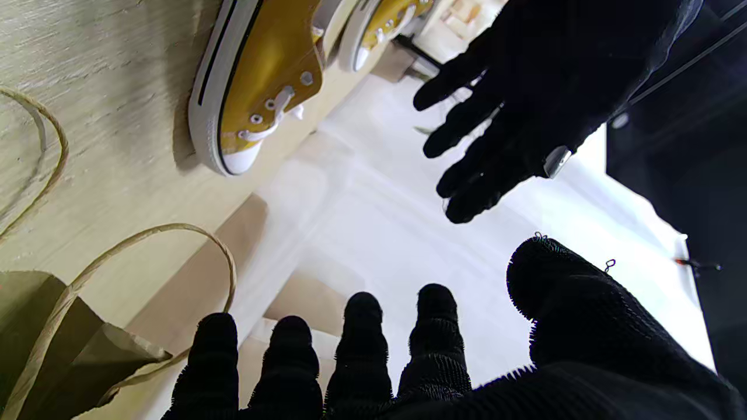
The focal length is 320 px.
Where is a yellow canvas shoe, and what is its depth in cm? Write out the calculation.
Position in the image: (258, 77)
Edges: (194, 88), (320, 88)
Size in the image = 320 - 194 = 126 px
True size ≈ 9.6 cm
Depth = focal length * true size / size in the image = 320 * 9.6 / 126 = 24.4 cm
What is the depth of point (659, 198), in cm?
341.5
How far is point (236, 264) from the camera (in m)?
0.530
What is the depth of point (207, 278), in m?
0.496
